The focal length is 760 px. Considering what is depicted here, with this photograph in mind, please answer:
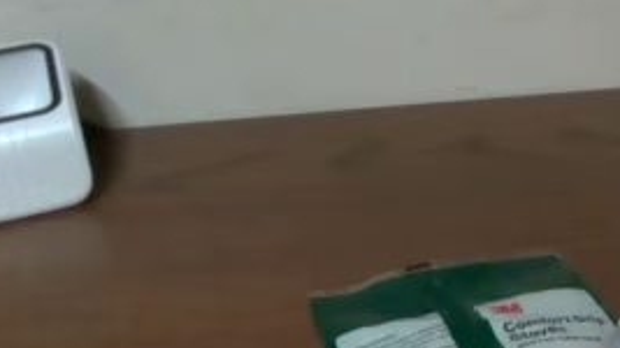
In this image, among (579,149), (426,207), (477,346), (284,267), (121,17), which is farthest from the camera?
(121,17)

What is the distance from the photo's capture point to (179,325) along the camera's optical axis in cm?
39.2

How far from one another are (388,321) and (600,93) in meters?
0.331

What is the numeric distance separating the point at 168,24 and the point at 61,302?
257 mm

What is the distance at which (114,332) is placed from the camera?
39.0 centimetres

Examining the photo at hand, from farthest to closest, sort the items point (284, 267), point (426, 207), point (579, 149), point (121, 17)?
1. point (121, 17)
2. point (579, 149)
3. point (426, 207)
4. point (284, 267)

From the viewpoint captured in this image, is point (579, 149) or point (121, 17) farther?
point (121, 17)

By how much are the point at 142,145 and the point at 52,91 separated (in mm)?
103

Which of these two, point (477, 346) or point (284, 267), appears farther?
point (284, 267)

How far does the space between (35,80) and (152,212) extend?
125mm

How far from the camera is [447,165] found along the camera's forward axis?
522 mm

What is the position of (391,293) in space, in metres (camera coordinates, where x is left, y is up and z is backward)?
(-0.042, -0.063, -0.392)

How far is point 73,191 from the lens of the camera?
501 mm

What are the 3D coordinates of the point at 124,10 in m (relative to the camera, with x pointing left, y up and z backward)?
(0.144, 0.126, -0.586)

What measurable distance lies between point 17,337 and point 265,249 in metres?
0.148

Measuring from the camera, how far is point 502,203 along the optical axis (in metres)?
0.475

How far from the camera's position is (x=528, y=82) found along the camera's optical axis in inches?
24.12

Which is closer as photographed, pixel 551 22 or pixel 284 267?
pixel 284 267

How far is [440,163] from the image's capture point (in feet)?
1.728

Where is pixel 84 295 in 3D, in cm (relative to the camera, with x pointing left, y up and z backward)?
(12.9, -7.0, -42.2)

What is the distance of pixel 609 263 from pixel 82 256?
1.007 ft

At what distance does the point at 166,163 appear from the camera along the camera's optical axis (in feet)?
1.854

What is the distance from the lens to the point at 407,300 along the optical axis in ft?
1.254
